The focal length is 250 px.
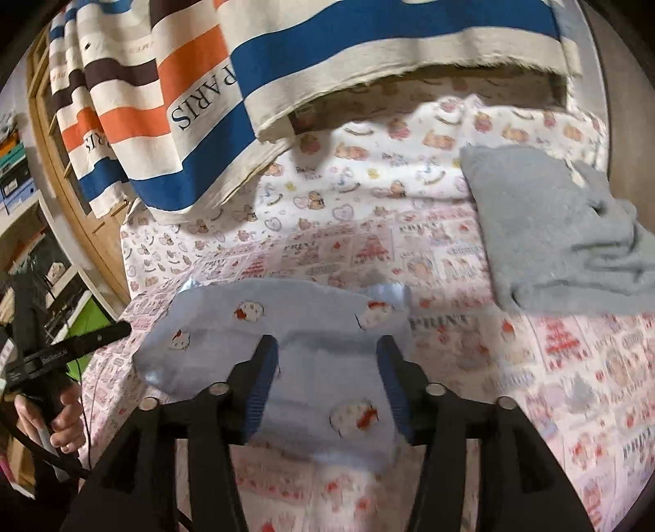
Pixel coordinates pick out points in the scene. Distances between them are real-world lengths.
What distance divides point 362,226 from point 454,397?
311 millimetres

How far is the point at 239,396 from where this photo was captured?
0.073 m

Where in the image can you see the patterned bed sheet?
(553, 368)

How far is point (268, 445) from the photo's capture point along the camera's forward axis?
6.11 inches

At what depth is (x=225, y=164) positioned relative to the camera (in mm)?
332

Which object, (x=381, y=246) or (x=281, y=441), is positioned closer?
(x=281, y=441)

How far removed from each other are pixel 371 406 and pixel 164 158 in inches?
16.56

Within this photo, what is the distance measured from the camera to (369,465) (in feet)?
0.418

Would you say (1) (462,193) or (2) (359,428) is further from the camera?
(1) (462,193)

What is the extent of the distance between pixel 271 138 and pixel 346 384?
285 mm

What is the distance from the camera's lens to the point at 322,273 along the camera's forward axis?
0.985ft

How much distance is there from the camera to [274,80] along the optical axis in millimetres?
205

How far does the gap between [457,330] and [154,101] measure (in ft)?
1.722

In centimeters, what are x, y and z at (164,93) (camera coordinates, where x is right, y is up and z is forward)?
(-21.6, 24.5, 21.1)

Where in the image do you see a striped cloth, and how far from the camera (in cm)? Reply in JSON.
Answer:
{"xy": [287, 82], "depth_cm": 21.4}

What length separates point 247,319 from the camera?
224mm

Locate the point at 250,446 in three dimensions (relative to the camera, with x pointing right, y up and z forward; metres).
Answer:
(-0.060, -0.132, 0.157)

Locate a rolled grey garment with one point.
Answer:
[553, 237]

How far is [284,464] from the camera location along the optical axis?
0.462 feet

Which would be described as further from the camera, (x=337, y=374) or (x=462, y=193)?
(x=462, y=193)
